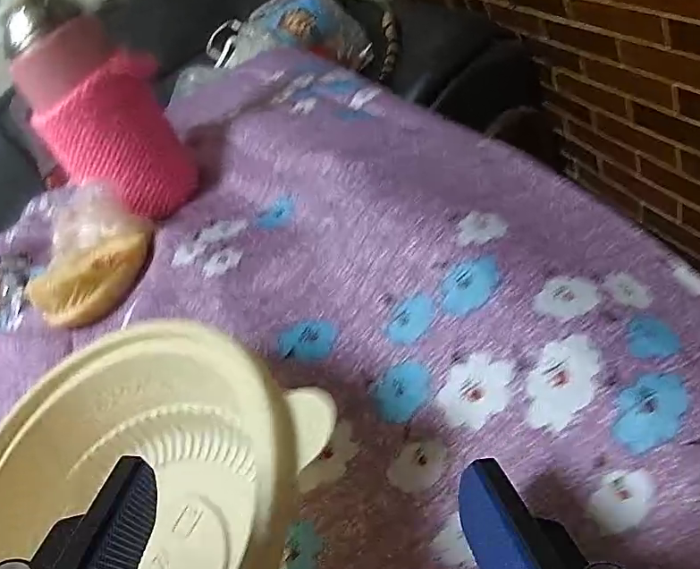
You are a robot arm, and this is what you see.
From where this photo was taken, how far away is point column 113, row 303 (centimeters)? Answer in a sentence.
The camera is separated from point column 113, row 303 by 29.9cm.
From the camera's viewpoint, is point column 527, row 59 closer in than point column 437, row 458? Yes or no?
no
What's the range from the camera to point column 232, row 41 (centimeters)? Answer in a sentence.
From where the picture was taken, point column 232, row 41 is about 123.3cm away.
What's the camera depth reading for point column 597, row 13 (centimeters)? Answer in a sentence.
The image puts point column 597, row 13 at a depth of 69.8cm.
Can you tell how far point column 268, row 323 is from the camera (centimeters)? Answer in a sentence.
Point column 268, row 323 has a depth from the camera of 23.1cm.
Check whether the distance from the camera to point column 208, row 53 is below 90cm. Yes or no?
no
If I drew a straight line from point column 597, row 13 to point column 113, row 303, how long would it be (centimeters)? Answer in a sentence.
In the real scene, point column 597, row 13 and point column 113, row 303 are separated by 77.6cm, point to point.
